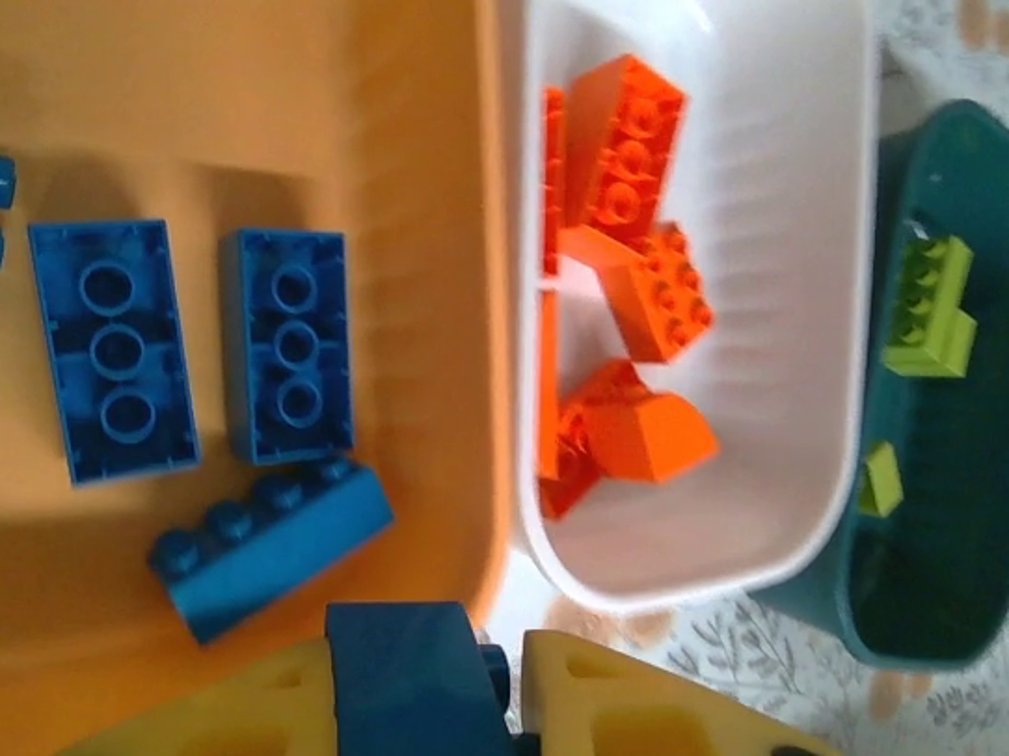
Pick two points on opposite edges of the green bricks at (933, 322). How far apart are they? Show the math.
Actual size ≈ 7.4 cm
Endpoints: (922, 376), (953, 235)
Size in the image = sqrt((953 - 922)^2 + (376 - 235)^2) = 144 px
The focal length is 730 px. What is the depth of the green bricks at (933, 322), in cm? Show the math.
Distance = focal length * actual size / size in the image = 730 * 7.4 / 144 = 37.5 cm
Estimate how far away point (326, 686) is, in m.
0.078
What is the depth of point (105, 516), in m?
0.202
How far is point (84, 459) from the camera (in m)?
0.179
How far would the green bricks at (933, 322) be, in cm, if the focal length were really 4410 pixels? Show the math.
Distance = focal length * actual size / size in the image = 4410 * 7.4 / 144 = 226.6 cm
